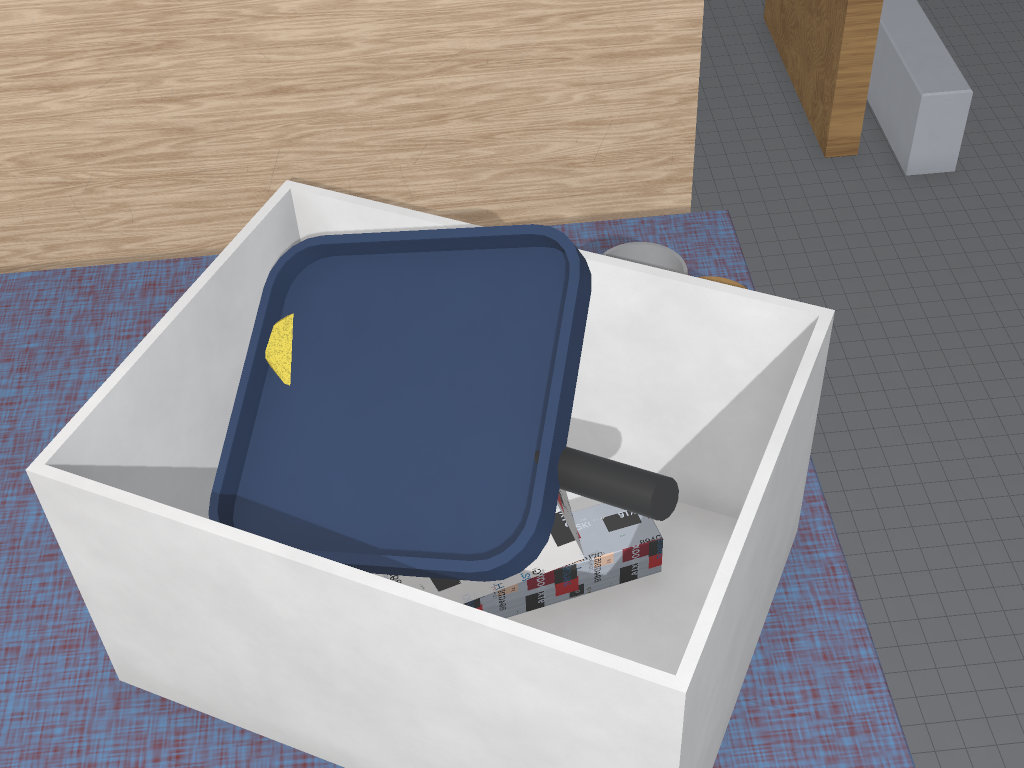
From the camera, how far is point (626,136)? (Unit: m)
1.46 meters.
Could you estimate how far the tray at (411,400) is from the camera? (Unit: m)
0.84 meters.
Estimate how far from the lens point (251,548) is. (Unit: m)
0.73 meters.
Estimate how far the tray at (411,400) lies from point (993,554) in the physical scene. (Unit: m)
1.53 meters.
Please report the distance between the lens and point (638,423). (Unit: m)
0.98 meters.
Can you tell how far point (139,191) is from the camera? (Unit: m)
1.46 meters.
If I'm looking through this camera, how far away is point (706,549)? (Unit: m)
0.99 meters.
